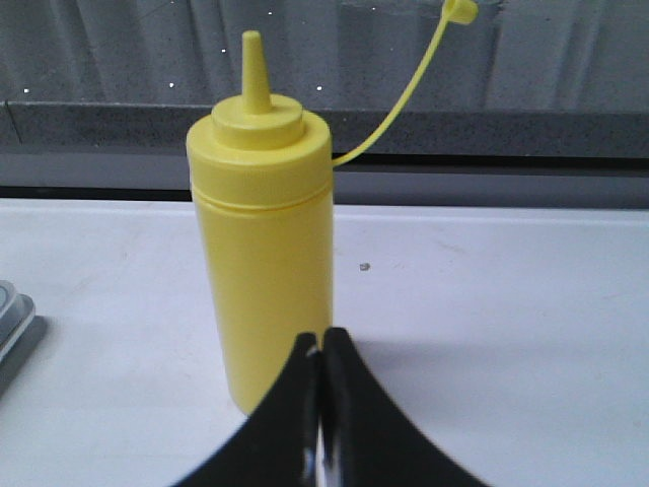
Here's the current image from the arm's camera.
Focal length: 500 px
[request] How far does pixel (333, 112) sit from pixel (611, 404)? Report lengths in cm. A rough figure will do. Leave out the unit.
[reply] 29
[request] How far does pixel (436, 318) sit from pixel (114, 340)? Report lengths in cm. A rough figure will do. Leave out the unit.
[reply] 22
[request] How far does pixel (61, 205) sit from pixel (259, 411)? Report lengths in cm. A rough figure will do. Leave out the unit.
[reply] 46
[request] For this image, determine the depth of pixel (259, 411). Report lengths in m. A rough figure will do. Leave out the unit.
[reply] 0.08
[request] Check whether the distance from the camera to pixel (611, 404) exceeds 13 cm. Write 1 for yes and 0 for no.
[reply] 1
